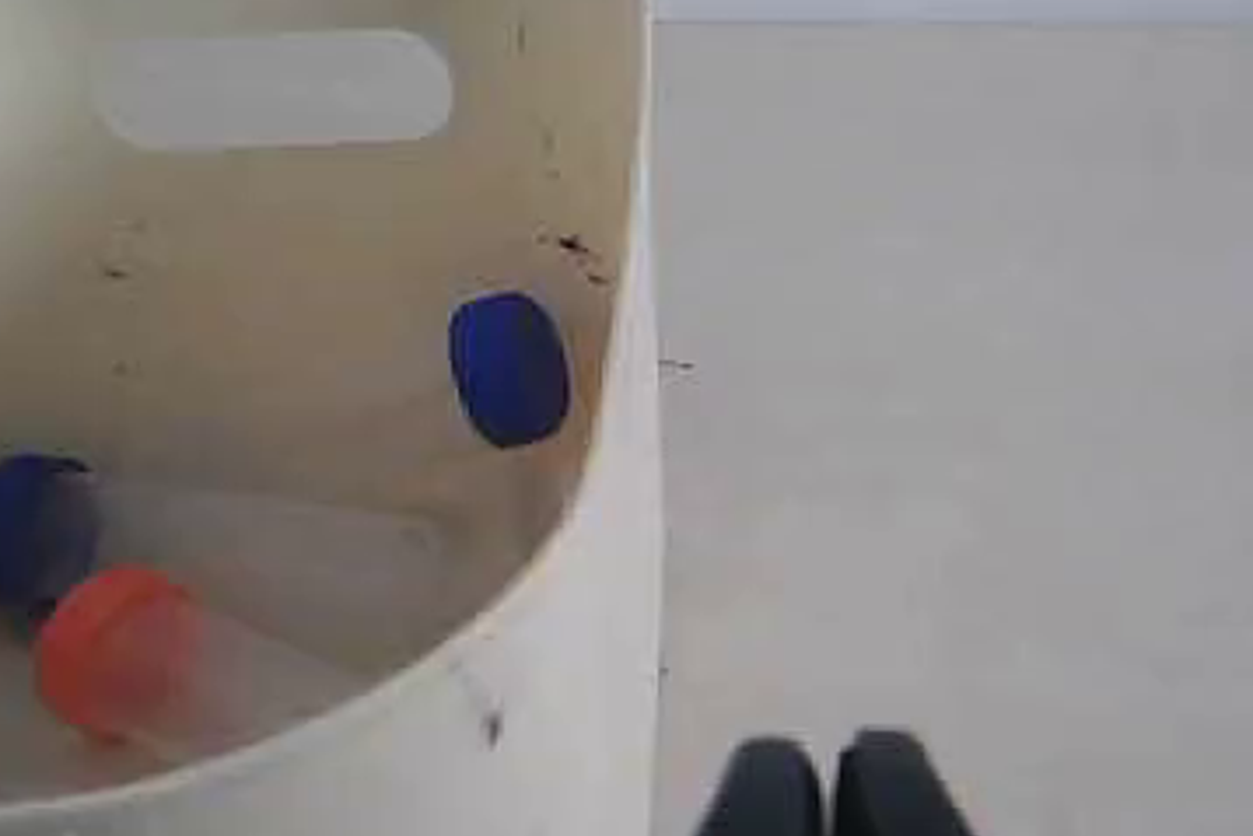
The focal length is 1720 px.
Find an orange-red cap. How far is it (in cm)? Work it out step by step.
Location: (117, 648)
Endpoints: (94, 735), (146, 568)
Size in the image = sqrt((146 - 94)**2 + (735 - 568)**2) = 175 px
Physical size ~ 3.5 cm
Depth = focal length * physical size / size in the image = 1720 * 3.5 / 175 = 34.4 cm
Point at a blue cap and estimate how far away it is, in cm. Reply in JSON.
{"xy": [22, 529], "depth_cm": 39.0}
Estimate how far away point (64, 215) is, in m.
0.396
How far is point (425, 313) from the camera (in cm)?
42.3
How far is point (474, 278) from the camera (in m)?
0.416
